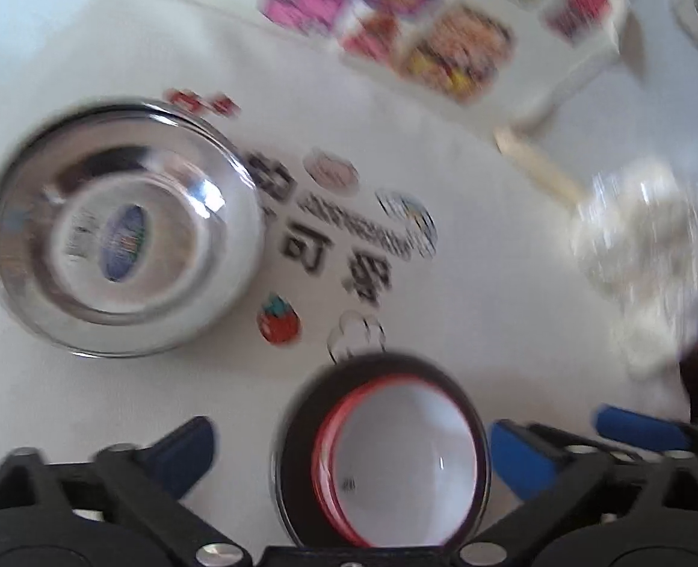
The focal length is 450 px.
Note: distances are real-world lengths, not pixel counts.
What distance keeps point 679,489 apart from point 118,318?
239 mm

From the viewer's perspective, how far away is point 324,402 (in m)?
0.21

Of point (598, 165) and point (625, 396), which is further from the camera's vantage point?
point (598, 165)

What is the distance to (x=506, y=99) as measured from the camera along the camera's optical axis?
0.39 meters

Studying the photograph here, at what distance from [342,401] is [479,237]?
0.22 metres

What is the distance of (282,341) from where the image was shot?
26.6 centimetres

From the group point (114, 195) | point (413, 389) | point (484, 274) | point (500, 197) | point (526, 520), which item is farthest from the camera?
point (500, 197)

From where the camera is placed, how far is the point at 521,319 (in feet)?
1.17

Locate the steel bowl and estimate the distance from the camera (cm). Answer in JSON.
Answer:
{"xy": [125, 230], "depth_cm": 24.1}

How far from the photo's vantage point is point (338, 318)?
11.30 inches

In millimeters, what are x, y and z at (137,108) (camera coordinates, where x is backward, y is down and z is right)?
(-249, -113, -134)

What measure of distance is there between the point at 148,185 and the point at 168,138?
3.2 centimetres

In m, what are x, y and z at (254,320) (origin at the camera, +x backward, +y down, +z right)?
(-0.264, 0.022, -0.056)

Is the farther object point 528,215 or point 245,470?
point 528,215

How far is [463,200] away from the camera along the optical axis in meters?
0.38

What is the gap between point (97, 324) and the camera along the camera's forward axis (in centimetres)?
19.8

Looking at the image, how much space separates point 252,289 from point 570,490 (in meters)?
0.23

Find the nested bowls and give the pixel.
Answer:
(396, 462)

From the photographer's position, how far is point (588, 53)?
12.66 inches
